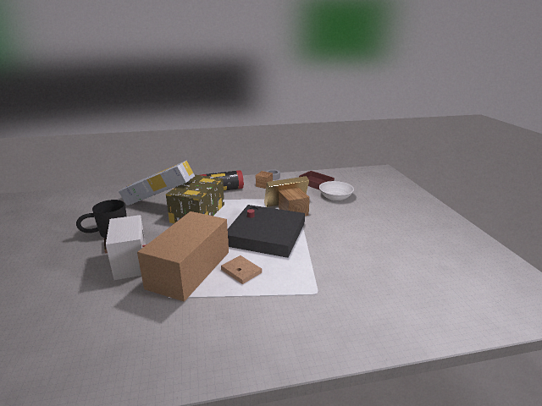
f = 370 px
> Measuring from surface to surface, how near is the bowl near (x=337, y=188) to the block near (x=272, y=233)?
5.6 in.
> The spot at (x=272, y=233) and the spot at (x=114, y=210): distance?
15.9 in.
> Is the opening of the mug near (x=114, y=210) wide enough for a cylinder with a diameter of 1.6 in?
Yes.
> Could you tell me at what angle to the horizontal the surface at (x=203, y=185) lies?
0 degrees.
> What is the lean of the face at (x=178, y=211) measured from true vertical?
0 degrees.
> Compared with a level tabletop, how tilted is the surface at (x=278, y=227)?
0 degrees.
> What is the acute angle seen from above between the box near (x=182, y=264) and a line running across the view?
68 degrees.
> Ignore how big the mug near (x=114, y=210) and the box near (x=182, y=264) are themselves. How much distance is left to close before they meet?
7.0 in.
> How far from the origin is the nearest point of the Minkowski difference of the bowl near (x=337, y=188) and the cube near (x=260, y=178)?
6.2 in.
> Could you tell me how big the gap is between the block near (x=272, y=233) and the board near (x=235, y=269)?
1.4 in.
